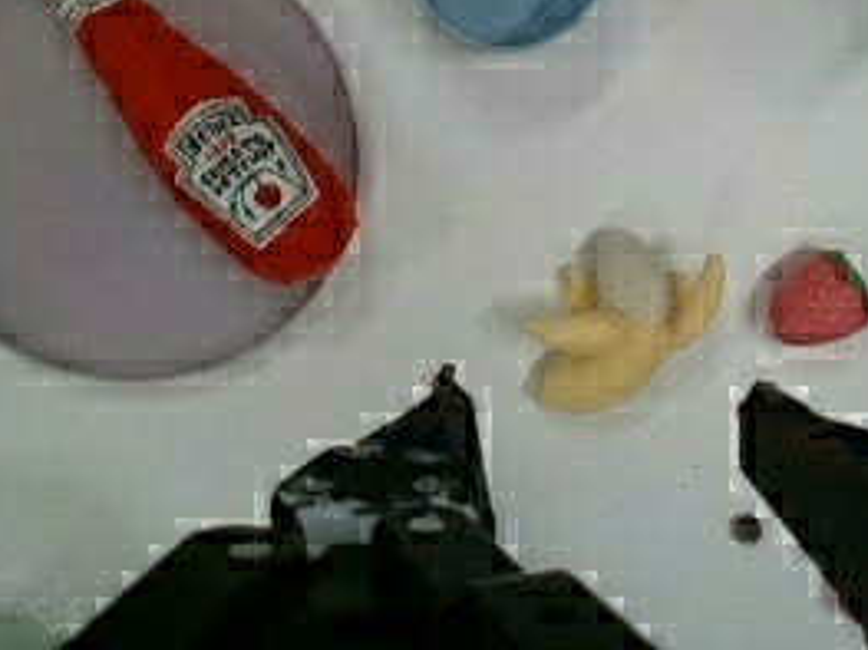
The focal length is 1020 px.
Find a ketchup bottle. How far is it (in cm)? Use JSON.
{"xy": [245, 173], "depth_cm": 52.0}
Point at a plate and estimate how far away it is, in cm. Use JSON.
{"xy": [67, 252], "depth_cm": 57.1}
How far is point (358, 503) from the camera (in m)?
0.12
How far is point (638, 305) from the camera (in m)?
0.57
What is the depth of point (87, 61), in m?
0.56
